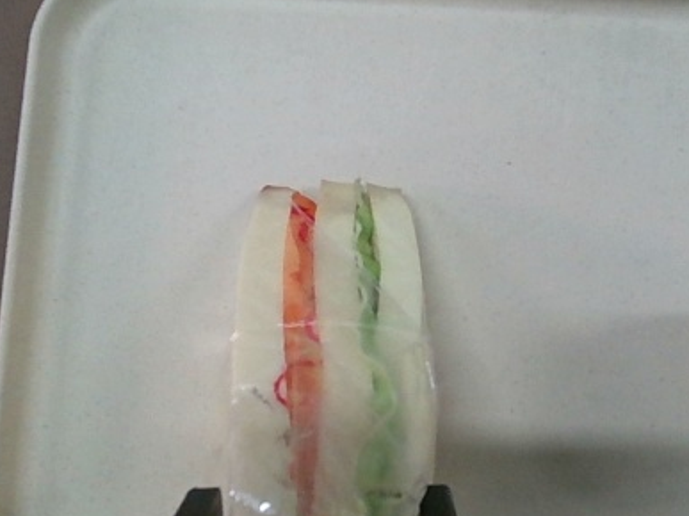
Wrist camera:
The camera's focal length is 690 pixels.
Q: Identify the one closer to the camera: the spot at [497, 376] or the spot at [351, 233].
A. the spot at [497, 376]
B. the spot at [351, 233]
A: B
Q: How far from the spot at [351, 233] is the spot at [641, 276]?
A. 21.3 centimetres
B. 9.9 centimetres
A: B
Q: Give me the depth of the spot at [595, 244].
A. 21.4 centimetres
B. 32.4 centimetres
A: A
Q: is the spot at [24, 191] further away than 10 centimetres from cam
A. No
B. Yes
A: B
